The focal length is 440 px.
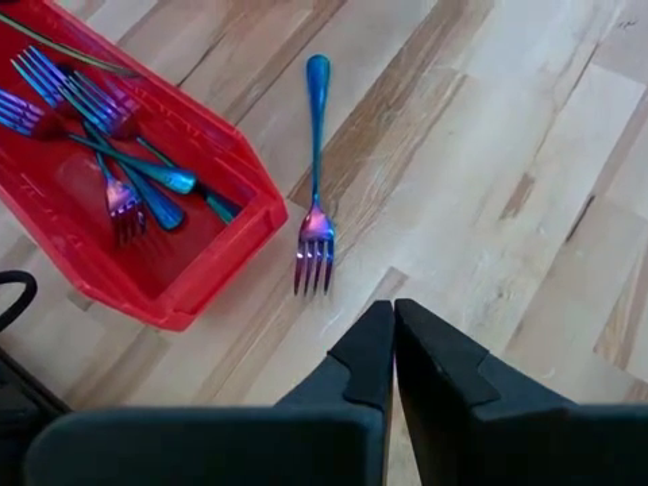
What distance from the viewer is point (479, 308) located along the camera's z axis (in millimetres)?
271

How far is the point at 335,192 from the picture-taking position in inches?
12.38

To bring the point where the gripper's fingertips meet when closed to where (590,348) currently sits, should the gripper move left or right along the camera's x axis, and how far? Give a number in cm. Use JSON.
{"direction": "right", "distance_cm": 14.4}

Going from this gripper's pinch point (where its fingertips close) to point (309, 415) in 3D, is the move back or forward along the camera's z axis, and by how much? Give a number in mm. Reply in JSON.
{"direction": "back", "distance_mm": 75}

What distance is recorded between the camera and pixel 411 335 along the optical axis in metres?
0.083

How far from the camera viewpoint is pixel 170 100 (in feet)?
0.809

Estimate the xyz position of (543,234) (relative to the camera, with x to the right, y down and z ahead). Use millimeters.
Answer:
(147, -6, 281)

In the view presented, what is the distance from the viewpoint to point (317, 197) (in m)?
0.315

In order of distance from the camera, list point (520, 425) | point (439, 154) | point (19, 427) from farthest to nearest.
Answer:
point (439, 154)
point (19, 427)
point (520, 425)

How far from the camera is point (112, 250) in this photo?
32.3 cm

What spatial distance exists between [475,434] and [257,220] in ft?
0.713

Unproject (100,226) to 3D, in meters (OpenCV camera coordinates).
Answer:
(-0.162, -0.012, 0.332)

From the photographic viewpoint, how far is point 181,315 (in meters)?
0.255

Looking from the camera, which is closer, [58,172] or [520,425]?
[520,425]

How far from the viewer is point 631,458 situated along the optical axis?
0.107 feet

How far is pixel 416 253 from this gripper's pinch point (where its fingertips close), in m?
0.187

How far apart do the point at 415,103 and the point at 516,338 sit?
18.7cm

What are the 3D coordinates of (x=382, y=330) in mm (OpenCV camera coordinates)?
(11, 17, 82)

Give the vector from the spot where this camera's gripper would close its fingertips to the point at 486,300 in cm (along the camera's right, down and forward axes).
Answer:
(8.5, 1.7, 16.4)

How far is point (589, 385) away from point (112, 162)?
366 mm

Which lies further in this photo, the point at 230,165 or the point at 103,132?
the point at 103,132

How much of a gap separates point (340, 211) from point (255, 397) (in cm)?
13.4

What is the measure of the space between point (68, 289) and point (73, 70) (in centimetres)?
17.8

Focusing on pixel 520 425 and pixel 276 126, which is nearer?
pixel 520 425

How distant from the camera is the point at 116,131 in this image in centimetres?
35.2

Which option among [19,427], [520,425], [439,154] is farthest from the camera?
[439,154]

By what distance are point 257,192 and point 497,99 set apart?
0.198 meters
